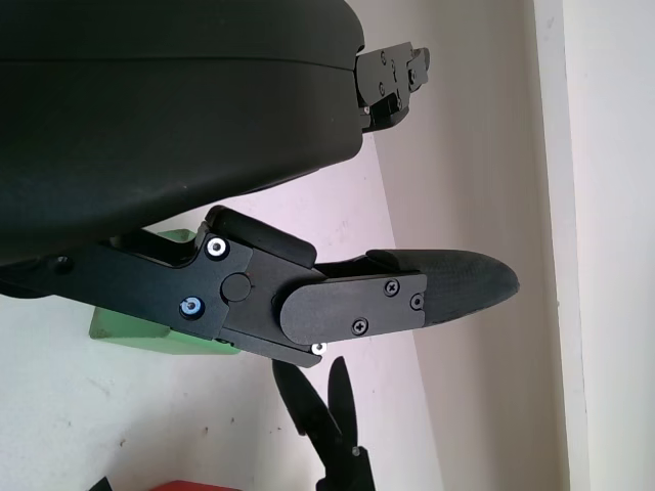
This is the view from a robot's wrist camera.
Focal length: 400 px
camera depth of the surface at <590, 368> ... 23.1 inches.
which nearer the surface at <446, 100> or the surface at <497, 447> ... The surface at <446, 100>.
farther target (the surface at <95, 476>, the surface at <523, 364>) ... The surface at <523, 364>.
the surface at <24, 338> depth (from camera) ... 5.7 inches.
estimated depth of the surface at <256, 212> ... 11.8 inches.
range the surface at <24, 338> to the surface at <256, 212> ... 6.9 inches.
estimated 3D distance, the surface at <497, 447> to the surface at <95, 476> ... 27.2 inches.
